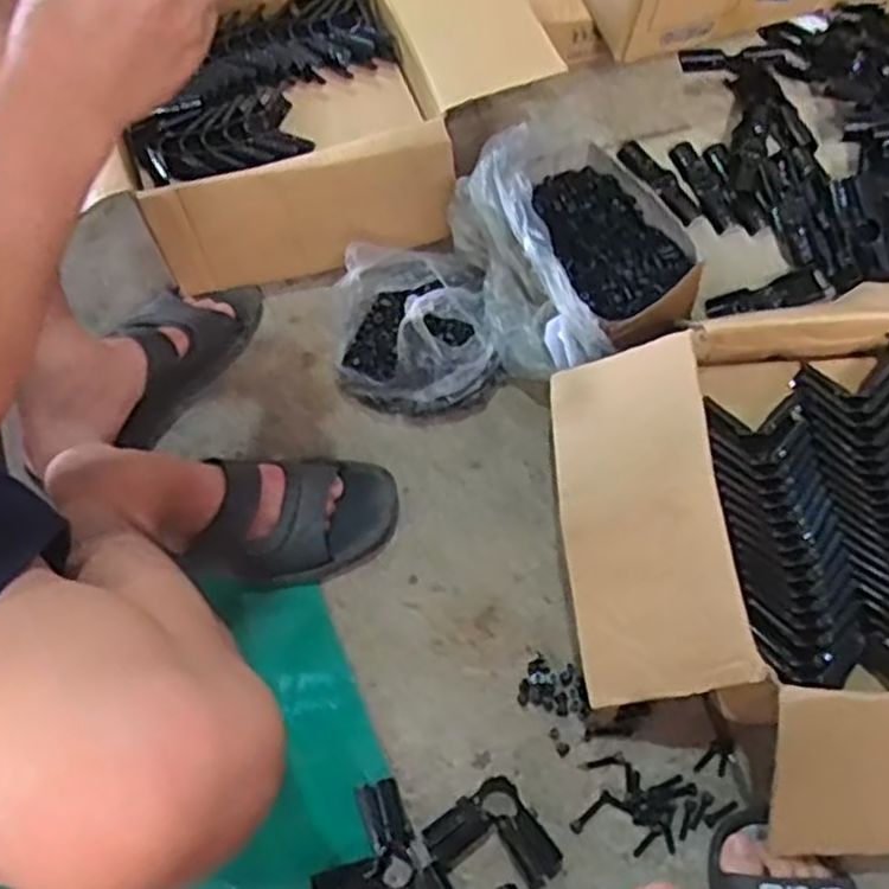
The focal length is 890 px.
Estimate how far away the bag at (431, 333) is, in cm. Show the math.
Edges: (422, 250), (422, 422)
Physical size: about 16.8 cm
Apparent size = 422 - 250 = 172 px
Distance = focal length * physical size / apparent size = 890 * 16.8 / 172 = 86.9 cm
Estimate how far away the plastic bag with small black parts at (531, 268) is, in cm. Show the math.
Edges: (521, 122), (614, 353)
Physical size: about 25.4 cm
Apparent size = sqrt((614 - 521)^2 + (353 - 122)^2) = 249 px
Distance = focal length * physical size / apparent size = 890 * 25.4 / 249 = 90.8 cm
